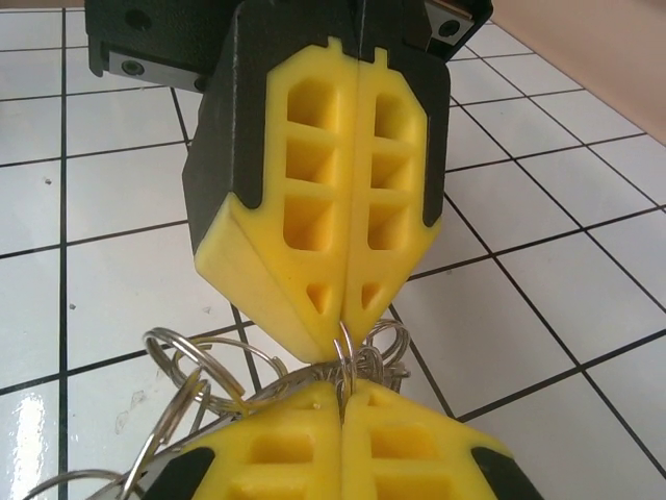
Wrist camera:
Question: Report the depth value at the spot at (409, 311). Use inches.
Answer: 11.1 in

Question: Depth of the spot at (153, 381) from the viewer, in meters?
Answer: 0.231 m

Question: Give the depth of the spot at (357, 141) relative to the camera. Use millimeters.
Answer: 85 mm

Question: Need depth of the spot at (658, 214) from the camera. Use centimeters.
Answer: 37.9 cm

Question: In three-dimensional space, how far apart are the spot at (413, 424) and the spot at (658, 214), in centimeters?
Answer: 42.8 cm

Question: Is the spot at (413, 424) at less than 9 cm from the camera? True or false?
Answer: true

